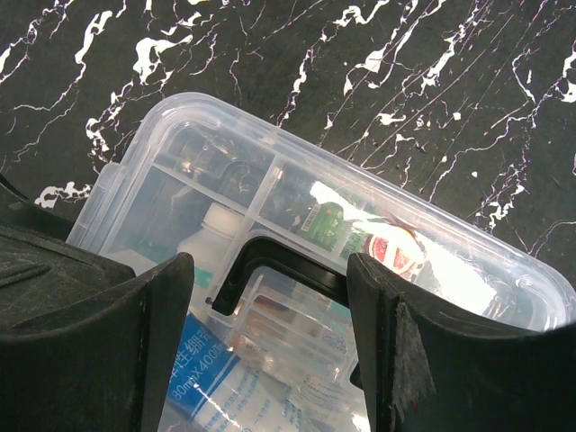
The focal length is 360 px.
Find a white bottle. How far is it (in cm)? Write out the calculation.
Position in the image: (207, 245)
Opposite edges: (177, 249), (221, 266)
Span in the image = sqrt((221 - 177)^2 + (266 - 249)^2) = 47 px
Real span: about 2.2 cm
Depth = focal length * real span / span in the image = 360 * 2.2 / 47 = 16.9 cm
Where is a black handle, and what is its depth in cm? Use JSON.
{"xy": [263, 251], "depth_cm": 15.6}
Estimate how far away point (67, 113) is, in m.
0.299
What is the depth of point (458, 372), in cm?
5.7
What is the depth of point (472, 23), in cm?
28.1
